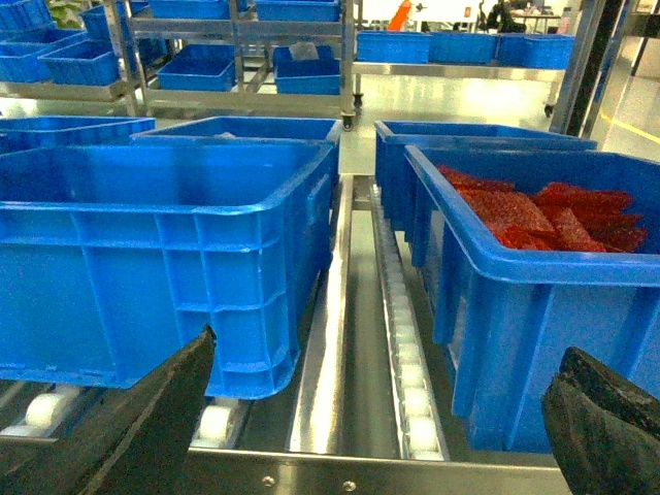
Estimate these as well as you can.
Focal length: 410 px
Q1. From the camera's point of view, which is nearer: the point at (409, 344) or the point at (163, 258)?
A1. The point at (163, 258).

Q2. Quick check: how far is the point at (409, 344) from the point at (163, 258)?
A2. 27.7 cm.

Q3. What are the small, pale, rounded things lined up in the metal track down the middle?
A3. They are rollers in the metal track.

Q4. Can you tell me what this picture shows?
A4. Large blue plastic bins stand on metal roller tracks, one on the right holding reddish mesh-like items, with more blue bins on racks in the background and dark gripper fingers at the lower edges.

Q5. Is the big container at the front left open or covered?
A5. It is open at the top, with no lid on it.

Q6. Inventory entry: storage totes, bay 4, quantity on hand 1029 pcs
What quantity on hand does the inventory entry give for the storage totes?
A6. The entry gives 1029 pcs on hand.

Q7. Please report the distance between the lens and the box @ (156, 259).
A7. 29.7 cm.

